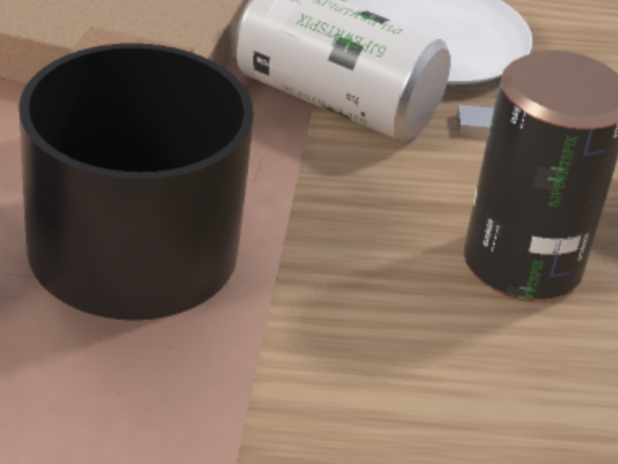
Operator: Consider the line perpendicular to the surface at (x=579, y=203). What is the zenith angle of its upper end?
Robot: 90 degrees
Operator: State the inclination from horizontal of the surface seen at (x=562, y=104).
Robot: 1 degree
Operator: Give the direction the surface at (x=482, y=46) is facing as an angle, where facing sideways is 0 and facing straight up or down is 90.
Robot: 90 degrees
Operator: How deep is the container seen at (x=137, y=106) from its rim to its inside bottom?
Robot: 91 millimetres
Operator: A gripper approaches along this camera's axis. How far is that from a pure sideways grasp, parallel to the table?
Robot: 40 degrees
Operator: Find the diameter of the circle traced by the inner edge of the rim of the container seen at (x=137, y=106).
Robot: 108 millimetres
